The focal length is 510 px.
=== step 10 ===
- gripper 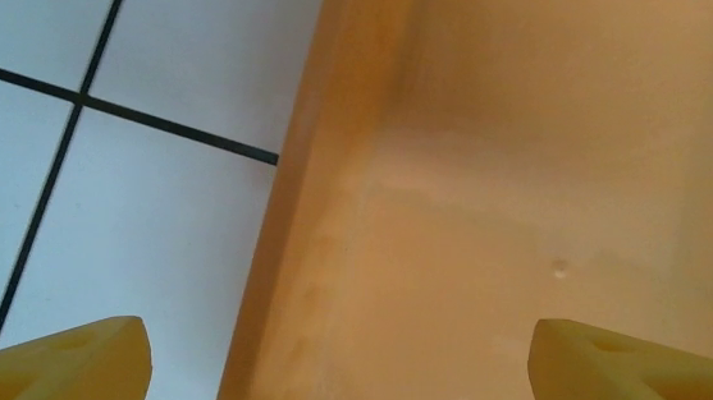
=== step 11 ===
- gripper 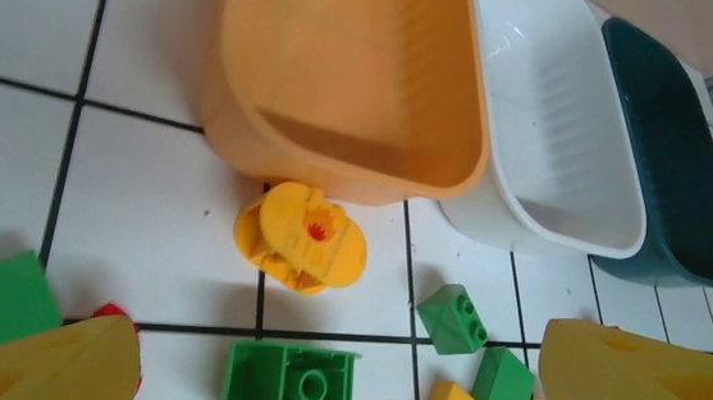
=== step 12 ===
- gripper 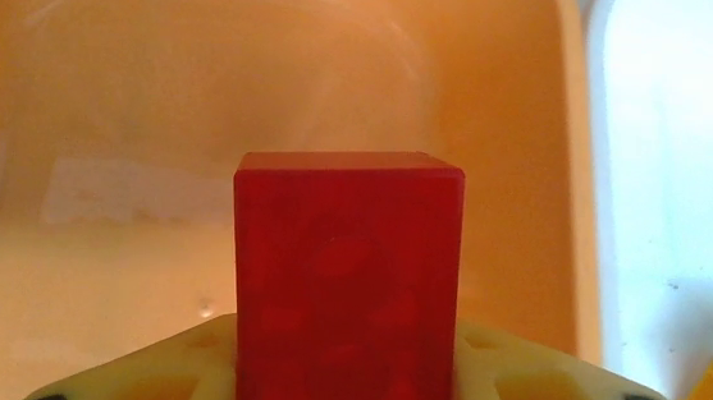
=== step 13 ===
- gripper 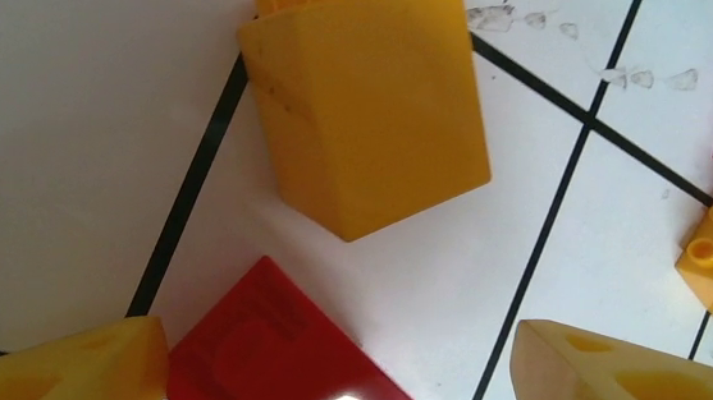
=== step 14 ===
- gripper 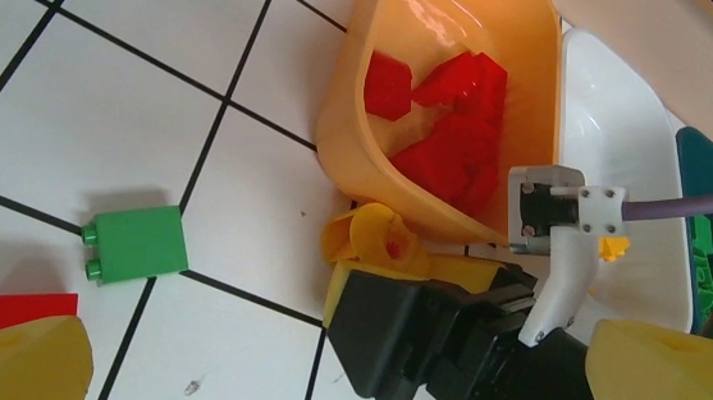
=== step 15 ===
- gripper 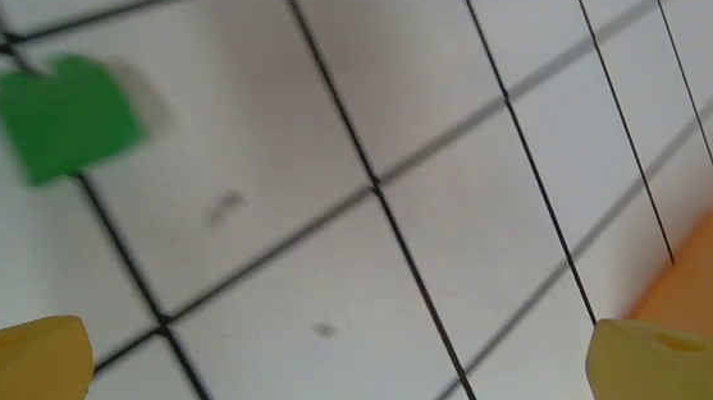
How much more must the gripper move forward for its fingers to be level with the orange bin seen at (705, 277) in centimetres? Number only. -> 17.0
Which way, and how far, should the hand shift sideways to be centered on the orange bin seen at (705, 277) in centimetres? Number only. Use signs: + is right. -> +22.2
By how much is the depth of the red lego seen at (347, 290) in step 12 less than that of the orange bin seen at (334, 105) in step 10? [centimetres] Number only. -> 10.0
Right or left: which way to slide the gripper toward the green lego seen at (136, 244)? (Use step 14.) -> left
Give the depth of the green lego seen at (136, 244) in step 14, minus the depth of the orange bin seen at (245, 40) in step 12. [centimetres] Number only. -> 6.1
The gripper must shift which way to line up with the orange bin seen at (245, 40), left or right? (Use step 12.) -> left
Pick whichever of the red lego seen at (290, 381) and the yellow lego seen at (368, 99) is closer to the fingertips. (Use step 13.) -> red lego
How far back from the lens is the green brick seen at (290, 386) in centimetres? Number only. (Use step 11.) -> 21.0
